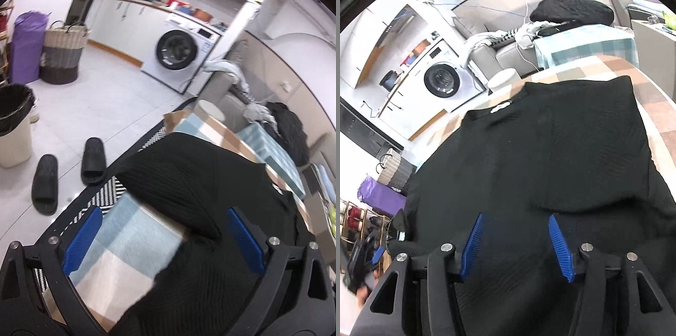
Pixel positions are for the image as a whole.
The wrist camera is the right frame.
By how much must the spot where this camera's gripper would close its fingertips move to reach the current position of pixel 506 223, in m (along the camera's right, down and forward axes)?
(-0.009, 0.029, 0.070)

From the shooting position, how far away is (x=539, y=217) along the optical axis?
177 millimetres

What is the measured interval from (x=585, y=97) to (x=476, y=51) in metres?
1.471

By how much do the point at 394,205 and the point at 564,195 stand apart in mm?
1668

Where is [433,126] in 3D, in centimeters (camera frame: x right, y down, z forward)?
(-111.1, -62.5, 208.9)

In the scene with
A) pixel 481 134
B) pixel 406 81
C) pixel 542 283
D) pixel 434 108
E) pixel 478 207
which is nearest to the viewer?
pixel 542 283

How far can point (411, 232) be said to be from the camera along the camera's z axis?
0.293 m

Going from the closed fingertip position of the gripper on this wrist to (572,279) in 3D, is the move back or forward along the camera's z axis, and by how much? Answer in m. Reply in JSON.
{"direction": "back", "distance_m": 0.072}

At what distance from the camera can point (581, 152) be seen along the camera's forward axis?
182 mm

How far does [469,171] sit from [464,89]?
1.891 metres

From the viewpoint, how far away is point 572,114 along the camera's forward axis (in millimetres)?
223

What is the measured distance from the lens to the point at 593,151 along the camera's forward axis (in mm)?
173

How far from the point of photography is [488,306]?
0.421 feet

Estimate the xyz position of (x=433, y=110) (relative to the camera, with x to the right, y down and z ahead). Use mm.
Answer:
(-1141, -883, 2106)

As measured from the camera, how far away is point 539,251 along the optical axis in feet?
0.505

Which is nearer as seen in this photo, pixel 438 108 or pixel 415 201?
pixel 415 201

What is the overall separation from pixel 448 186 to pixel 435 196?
44 millimetres

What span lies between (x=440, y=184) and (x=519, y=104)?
0.247 meters

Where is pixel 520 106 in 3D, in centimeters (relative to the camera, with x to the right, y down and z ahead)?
(2.6, -13.2, 31.8)

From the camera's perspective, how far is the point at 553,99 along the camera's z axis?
26.7 centimetres

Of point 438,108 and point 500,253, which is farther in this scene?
point 438,108

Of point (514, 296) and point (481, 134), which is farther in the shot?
point (481, 134)

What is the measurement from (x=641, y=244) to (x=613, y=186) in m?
0.068

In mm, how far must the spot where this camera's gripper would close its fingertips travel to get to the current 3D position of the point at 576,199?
73

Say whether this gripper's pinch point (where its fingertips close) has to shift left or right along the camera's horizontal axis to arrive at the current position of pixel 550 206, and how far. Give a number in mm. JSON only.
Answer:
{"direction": "right", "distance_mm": 42}

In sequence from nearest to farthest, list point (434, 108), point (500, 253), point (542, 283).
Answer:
point (542, 283), point (500, 253), point (434, 108)

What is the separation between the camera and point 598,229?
133mm
